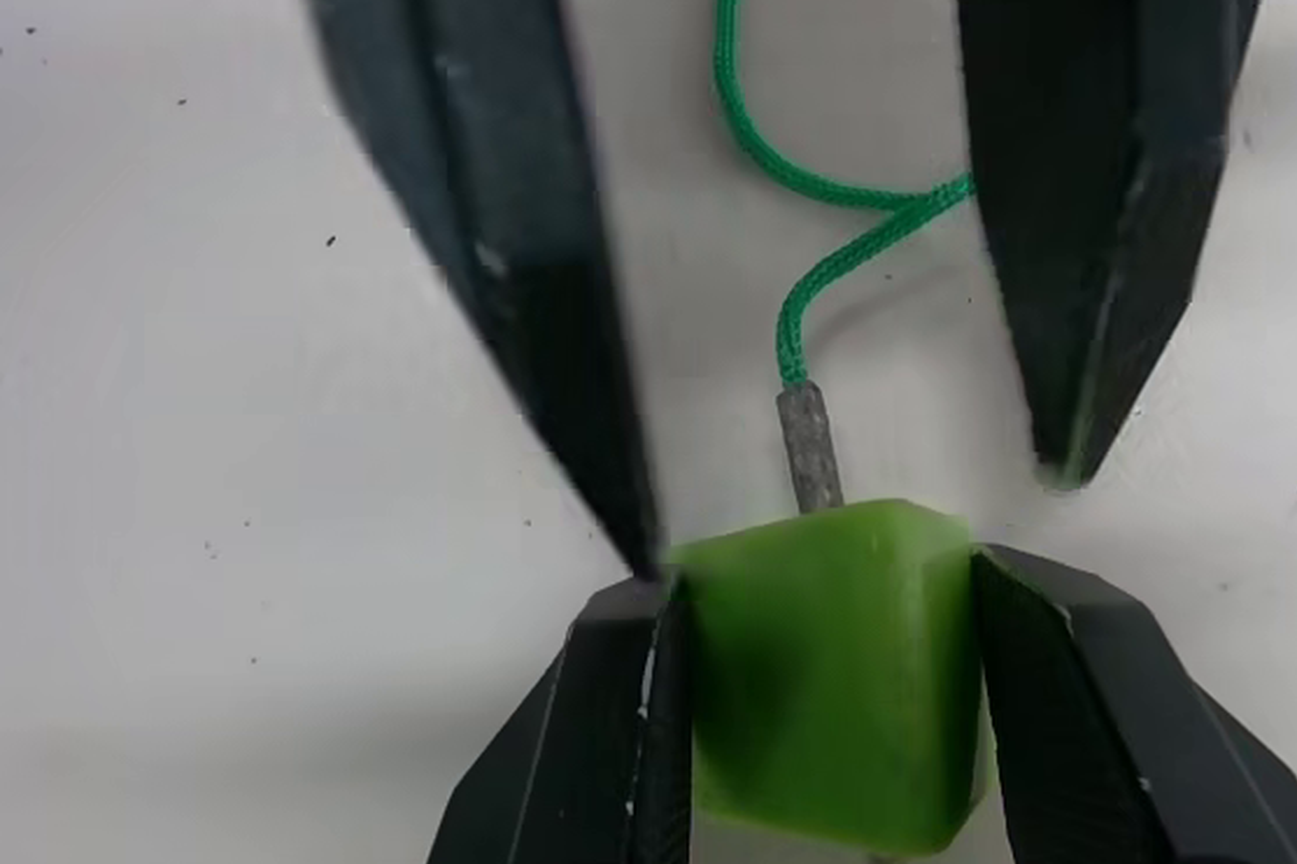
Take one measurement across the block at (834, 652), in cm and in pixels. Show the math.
Real size ≈ 3.0 cm
Endpoints: (822, 512), (852, 846)
Size in pixels = sqrt((852 - 822)^2 + (846 - 512)^2) = 335 px
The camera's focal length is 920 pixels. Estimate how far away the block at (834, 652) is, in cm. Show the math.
Distance = focal length * real size / size in pixels = 920 * 3.0 / 335 = 8.2 cm
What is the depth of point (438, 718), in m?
0.099
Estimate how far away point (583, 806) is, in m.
0.061
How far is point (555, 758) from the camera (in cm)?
6.5
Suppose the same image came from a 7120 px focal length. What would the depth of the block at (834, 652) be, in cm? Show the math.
Distance = focal length * real size / size in pixels = 7120 * 3.0 / 335 = 63.8 cm
